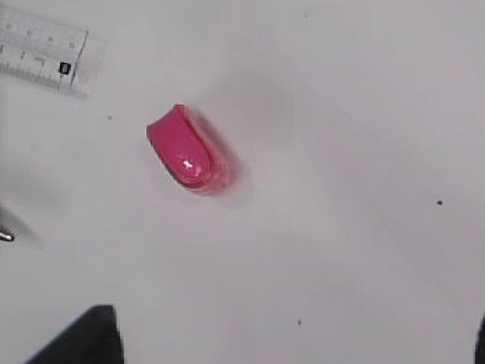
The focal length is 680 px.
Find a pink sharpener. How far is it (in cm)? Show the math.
Pixel: (188, 148)
Endpoints: (164, 115), (220, 190)
Size in pixels = sqrt((220 - 164)**2 + (190 - 115)**2) = 94 px
Actual size ~ 3.9 cm
Distance from the camera = focal length * actual size / size in pixels = 680 * 3.9 / 94 = 28.2 cm
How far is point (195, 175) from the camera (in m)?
0.270
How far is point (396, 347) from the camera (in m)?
0.298
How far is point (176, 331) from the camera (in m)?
0.306
